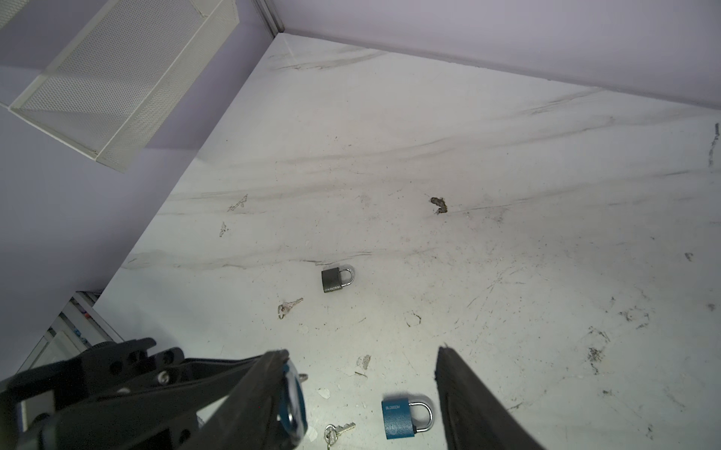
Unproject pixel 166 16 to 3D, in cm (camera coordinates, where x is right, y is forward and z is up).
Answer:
(-33.2, 44.1, 33.0)

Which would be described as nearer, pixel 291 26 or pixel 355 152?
pixel 355 152

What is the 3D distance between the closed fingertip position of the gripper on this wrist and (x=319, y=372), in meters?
0.314

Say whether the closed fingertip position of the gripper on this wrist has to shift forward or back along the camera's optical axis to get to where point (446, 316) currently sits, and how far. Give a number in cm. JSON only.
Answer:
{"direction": "forward", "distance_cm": 25.6}

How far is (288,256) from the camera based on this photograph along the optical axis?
17.05 inches

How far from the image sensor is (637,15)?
1.104 feet

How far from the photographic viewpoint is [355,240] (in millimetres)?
416

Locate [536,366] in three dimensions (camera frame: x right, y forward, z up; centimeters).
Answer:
(22.1, 31.1, -17.2)

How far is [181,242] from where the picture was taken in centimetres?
49.3

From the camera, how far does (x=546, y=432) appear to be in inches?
11.39

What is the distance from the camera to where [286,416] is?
0.341 ft

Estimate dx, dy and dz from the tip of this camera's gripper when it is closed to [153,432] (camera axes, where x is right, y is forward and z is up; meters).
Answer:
(-0.077, 0.003, -0.027)

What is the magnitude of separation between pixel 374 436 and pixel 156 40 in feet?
2.217

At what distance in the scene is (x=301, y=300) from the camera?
0.402m

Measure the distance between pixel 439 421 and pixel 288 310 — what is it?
0.249 m

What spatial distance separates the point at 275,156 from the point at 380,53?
30.6cm

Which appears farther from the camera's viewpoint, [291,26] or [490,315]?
[291,26]

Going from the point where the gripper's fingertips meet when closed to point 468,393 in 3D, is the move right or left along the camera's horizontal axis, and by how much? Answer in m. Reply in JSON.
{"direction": "right", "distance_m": 0.032}

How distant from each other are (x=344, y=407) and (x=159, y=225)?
48.3 cm

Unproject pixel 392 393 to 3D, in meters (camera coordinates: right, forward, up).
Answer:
(0.048, 0.335, -0.218)

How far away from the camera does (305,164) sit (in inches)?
19.28

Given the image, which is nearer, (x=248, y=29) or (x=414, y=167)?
(x=414, y=167)

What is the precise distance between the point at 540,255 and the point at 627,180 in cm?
16.1

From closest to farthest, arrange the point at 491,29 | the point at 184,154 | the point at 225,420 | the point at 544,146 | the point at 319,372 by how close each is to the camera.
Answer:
1. the point at 225,420
2. the point at 319,372
3. the point at 544,146
4. the point at 491,29
5. the point at 184,154

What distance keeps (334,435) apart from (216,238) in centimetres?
36.2

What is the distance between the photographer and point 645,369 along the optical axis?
11.37 inches

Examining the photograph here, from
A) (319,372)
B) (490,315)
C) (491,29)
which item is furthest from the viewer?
(491,29)
